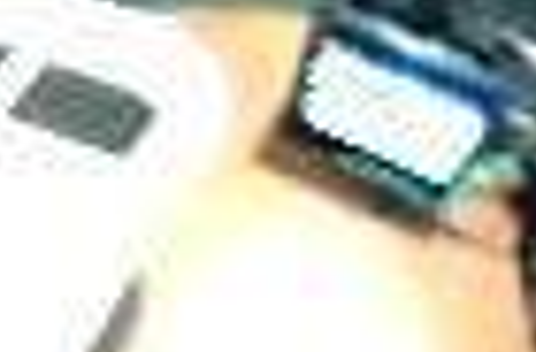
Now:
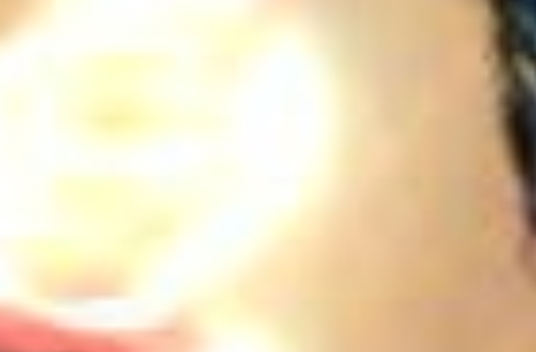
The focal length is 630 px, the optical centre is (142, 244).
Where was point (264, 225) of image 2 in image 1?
out of view
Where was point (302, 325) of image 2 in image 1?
out of view
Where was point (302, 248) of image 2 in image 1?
out of view
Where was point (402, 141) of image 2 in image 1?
out of view
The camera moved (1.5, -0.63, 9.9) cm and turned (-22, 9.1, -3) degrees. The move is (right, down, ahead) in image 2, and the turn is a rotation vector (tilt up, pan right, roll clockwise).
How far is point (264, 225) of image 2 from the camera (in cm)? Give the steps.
Same point in image 1: out of view, so can't triangulate
Estimated depth ~ 23.0 cm
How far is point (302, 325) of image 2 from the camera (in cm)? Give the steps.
Same point in image 1: out of view, so can't triangulate
Estimated depth ~ 22.5 cm
